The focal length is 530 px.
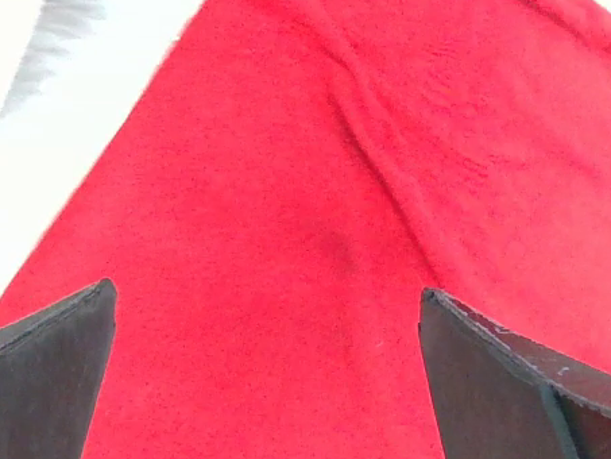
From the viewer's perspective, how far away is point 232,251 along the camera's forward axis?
29.4cm

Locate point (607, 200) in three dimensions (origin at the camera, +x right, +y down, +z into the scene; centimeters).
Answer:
(20.1, -1.9, 35.6)

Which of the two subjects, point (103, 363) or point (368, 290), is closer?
point (103, 363)

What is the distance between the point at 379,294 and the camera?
32.1 centimetres

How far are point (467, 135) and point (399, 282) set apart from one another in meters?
0.098

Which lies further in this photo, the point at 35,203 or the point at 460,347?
the point at 35,203

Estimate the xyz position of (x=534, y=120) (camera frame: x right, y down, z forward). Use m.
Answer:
(0.143, -0.068, 0.335)

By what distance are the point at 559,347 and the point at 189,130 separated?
281 mm

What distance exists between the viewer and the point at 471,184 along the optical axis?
0.328m

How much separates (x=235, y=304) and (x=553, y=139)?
8.86 inches

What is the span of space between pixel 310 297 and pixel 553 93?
0.199 metres

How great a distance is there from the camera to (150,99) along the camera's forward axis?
27.3cm

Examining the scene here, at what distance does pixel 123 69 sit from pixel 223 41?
54 millimetres

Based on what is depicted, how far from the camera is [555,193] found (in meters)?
0.345

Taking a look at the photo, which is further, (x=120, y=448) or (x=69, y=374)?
(x=120, y=448)

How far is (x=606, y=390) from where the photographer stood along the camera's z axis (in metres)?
0.080

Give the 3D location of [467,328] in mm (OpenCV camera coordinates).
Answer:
(34, 21, 112)

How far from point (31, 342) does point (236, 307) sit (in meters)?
0.202

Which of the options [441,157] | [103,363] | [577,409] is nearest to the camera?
[577,409]

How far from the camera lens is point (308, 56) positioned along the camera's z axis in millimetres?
293

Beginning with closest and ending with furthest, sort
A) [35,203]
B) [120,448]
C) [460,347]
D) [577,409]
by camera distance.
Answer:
[577,409]
[460,347]
[35,203]
[120,448]

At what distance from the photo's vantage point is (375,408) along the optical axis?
12.98 inches

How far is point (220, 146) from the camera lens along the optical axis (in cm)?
28.6
